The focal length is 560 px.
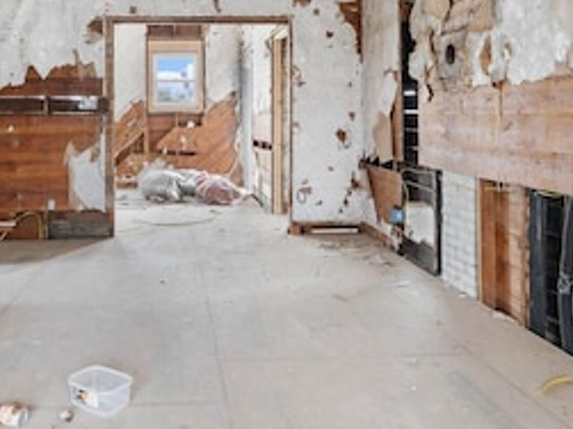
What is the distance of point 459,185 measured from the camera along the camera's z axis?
3824 millimetres

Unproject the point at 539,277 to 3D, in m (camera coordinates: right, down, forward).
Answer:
(1.23, 0.27, 3.19)

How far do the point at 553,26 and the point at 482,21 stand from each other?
24.4 inches

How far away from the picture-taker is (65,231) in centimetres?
513

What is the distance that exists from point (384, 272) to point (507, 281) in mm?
958

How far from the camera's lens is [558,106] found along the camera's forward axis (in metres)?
2.78

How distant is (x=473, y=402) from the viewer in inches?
98.4

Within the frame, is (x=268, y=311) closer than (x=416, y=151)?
Yes

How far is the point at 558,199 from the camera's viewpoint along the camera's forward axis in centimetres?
307

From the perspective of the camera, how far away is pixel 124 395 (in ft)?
7.40

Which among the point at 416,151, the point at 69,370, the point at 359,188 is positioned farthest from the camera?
the point at 359,188

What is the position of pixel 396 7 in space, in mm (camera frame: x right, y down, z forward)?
(840, -1660, 4439)

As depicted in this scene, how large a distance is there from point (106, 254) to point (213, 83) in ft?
18.4

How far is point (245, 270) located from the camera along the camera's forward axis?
4.23 m

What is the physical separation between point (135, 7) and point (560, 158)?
367 centimetres

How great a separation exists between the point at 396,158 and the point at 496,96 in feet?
4.97

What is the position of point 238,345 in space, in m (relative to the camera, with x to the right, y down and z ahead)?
(-0.27, 0.61, 2.89)

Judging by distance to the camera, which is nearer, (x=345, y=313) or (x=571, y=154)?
(x=571, y=154)

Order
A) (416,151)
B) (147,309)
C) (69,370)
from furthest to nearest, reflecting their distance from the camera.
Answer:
(416,151), (147,309), (69,370)

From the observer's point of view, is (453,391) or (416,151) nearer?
(453,391)

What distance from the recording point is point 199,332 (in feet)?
9.95

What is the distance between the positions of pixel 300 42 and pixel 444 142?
6.36ft

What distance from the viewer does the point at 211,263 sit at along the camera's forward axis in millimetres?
4396
